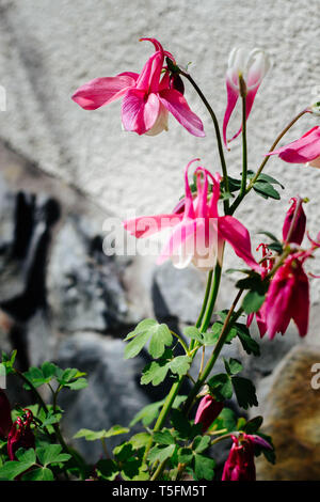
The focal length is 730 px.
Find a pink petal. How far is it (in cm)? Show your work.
Pixel: (229, 107)
Opposite edges: (225, 145), (227, 78)
Span in the image = sqrt((227 - 225)^2 + (145 - 78)^2) = 67 px
Actual span ≈ 3.1 cm
Depth = focal length * actual span / span in the image = 730 * 3.1 / 67 = 33.8 cm
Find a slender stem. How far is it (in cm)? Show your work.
Pixel: (217, 134)
Opposite edges: (179, 68), (227, 213)
Span in the image = sqrt((227 - 179)^2 + (213 - 68)^2) = 153 px
Actual span ≈ 7.2 cm
Depth = focal length * actual span / span in the image = 730 * 7.2 / 153 = 34.4 cm
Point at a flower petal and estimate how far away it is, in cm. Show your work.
Pixel: (102, 91)
Opposite edges: (74, 100), (136, 75)
Span in the image = sqrt((136 - 74)^2 + (100 - 75)^2) = 67 px
Actual span ≈ 3.2 cm
Depth = focal length * actual span / span in the image = 730 * 3.2 / 67 = 34.9 cm
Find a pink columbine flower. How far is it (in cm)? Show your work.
Pixel: (196, 228)
Opposite edges: (125, 221), (250, 238)
Span in the image = sqrt((250 - 125)^2 + (238 - 221)^2) = 126 px
Actual span ≈ 5.5 cm
Depth = focal length * actual span / span in the image = 730 * 5.5 / 126 = 31.9 cm
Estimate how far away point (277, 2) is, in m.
0.505
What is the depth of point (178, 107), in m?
0.345
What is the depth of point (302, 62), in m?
0.503
